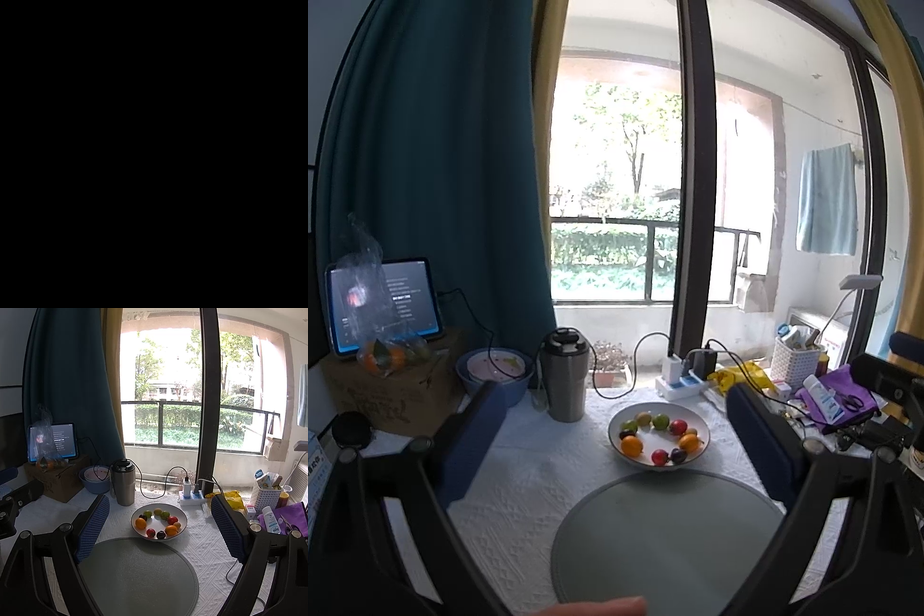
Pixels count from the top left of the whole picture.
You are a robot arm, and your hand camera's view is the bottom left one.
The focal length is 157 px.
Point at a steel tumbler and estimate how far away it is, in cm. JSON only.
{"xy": [124, 482], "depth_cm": 53.2}
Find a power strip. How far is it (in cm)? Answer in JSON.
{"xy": [191, 498], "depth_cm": 58.2}
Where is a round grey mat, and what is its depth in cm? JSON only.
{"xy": [137, 574], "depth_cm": 29.0}
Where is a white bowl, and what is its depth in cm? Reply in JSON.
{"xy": [180, 516], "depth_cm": 49.0}
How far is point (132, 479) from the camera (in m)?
0.550
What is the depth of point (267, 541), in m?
0.060
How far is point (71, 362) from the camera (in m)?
0.538
